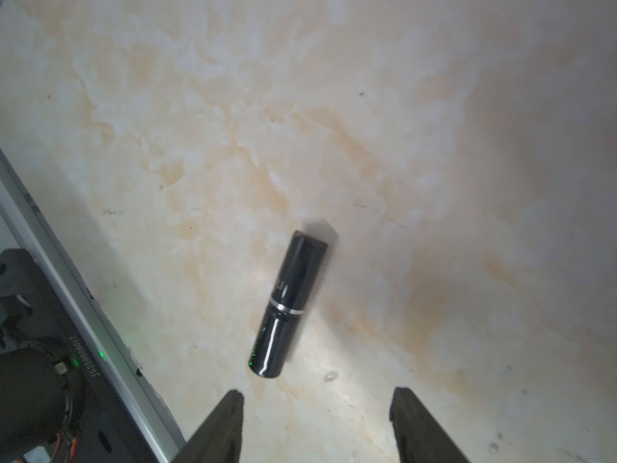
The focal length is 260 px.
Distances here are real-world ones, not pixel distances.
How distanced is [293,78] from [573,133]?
139 mm

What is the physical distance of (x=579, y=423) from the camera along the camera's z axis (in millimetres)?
112

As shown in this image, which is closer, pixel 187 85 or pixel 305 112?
pixel 305 112

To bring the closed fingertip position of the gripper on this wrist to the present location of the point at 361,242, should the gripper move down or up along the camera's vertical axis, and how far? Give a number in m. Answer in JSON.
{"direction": "up", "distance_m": 0.050}

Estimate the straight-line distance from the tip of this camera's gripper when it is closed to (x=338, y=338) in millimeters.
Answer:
54

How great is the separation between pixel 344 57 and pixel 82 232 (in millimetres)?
212

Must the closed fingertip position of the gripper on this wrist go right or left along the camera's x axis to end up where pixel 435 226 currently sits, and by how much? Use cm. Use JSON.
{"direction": "right", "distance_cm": 6.2}

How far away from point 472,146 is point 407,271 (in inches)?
2.58

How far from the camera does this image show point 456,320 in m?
0.13

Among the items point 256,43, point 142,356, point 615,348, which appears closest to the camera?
point 615,348

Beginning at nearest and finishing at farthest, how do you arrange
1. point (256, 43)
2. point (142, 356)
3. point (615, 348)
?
point (615, 348) → point (256, 43) → point (142, 356)

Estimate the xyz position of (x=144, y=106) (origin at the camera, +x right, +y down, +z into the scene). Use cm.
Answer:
(-10.8, -7.6, 18.0)

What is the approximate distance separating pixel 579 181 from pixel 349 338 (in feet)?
0.42

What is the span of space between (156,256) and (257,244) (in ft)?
0.25

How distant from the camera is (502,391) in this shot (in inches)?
4.77

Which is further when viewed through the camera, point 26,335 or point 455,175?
point 26,335

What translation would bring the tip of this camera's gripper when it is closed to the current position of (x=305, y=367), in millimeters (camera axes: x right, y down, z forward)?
(-5, 19, 57)

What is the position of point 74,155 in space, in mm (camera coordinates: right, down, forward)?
(-170, -51, 198)

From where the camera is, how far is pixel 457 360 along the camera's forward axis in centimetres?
12.7

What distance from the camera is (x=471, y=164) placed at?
0.13m

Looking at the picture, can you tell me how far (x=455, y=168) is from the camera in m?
0.13

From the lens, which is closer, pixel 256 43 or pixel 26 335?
pixel 256 43

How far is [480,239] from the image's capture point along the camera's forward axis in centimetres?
12.5

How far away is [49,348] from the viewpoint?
18.7 cm

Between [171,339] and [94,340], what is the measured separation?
0.211ft

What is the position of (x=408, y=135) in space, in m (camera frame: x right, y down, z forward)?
(0.052, -0.046, 0.135)

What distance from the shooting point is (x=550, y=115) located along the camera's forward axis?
0.389 ft
